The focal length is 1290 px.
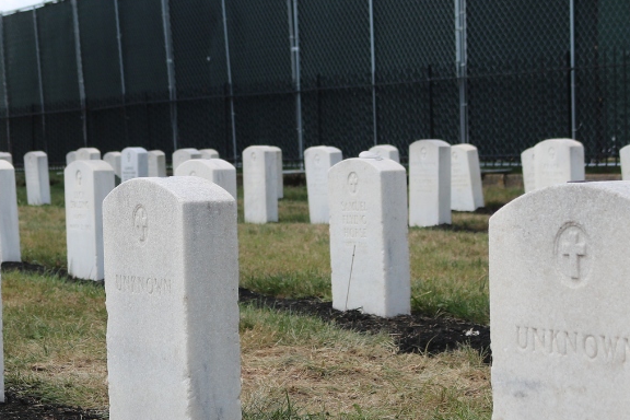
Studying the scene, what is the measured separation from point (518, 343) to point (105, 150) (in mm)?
27469

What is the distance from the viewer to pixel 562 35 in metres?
20.8

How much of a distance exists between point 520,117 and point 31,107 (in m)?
15.7

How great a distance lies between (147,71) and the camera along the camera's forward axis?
28659 mm

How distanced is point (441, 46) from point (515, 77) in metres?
1.68

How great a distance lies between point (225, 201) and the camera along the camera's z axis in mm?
4998

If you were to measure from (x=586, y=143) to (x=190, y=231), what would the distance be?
54.2ft

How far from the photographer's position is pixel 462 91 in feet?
70.8

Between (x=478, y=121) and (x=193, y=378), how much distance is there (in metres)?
17.2

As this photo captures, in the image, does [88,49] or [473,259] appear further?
[88,49]

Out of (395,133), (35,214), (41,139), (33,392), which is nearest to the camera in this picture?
(33,392)

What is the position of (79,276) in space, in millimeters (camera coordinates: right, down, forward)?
(-2130, 595, 11538)

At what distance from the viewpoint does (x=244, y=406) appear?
628 centimetres

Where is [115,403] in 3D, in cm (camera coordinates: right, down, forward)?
(-82, 80, 526)

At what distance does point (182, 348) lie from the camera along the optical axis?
4.87 m

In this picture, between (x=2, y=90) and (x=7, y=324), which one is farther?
(x=2, y=90)

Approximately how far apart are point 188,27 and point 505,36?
829cm

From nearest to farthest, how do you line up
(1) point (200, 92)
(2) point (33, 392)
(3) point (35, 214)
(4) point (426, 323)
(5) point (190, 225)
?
(5) point (190, 225)
(2) point (33, 392)
(4) point (426, 323)
(3) point (35, 214)
(1) point (200, 92)

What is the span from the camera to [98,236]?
37.7 feet

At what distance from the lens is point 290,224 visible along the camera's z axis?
15988 mm

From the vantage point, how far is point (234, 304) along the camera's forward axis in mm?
5029

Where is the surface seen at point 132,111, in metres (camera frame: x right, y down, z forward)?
(-4.09, -2.23, 28.93)

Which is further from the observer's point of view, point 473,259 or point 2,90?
point 2,90
